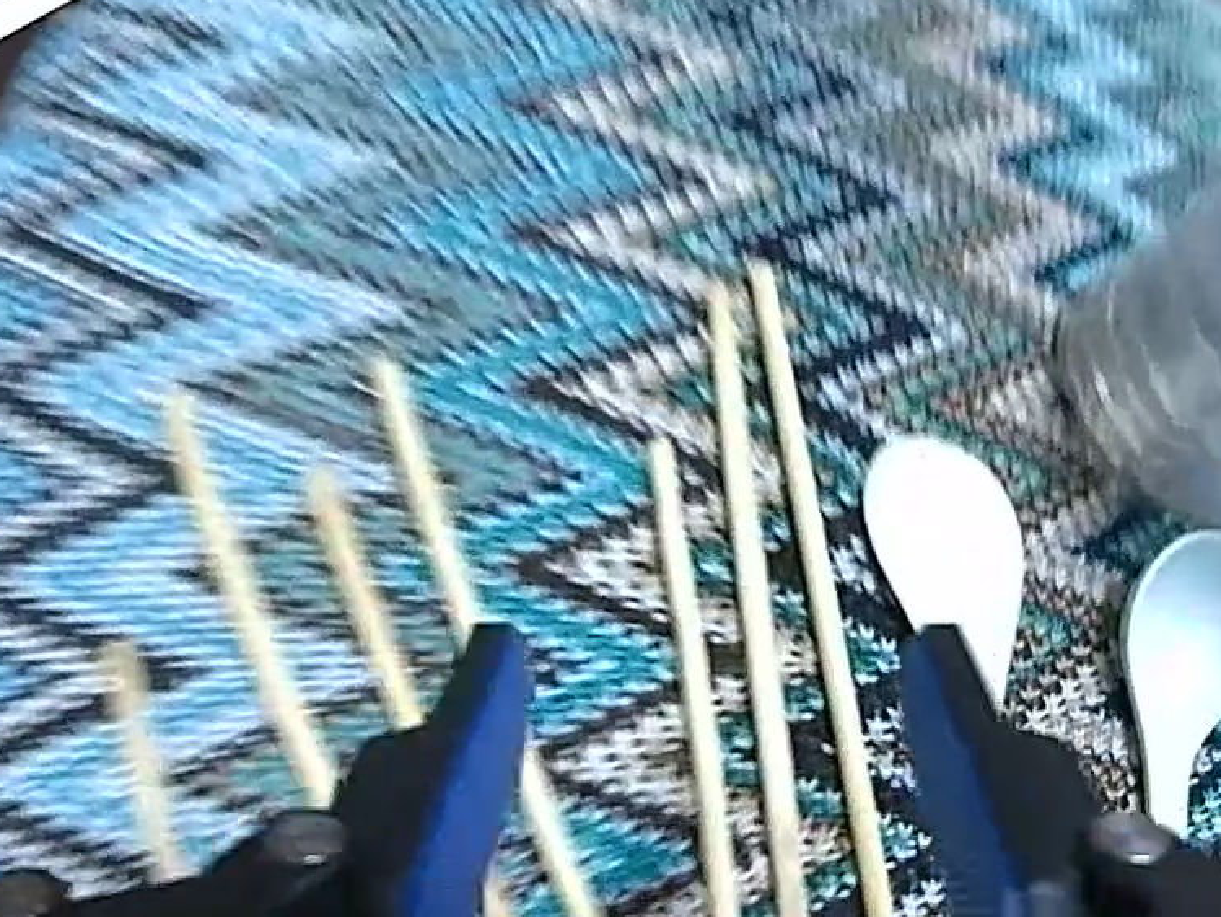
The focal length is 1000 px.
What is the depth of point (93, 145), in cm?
20.0
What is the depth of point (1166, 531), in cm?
26.7
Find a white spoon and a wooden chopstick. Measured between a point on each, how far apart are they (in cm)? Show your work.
White spoon: pixel (945, 535), depth ≈ 23.3 cm
Wooden chopstick: pixel (754, 608), depth ≈ 21.2 cm
Difference in the image plane ≈ 4.8 cm
Depth difference = 23.3 − 21.2 = 2.1 cm
Total distance = √(difference in the image plane² + depth difference²) = √(4.8² + 2.1²) = 5.2 cm
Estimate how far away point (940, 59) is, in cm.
31.1
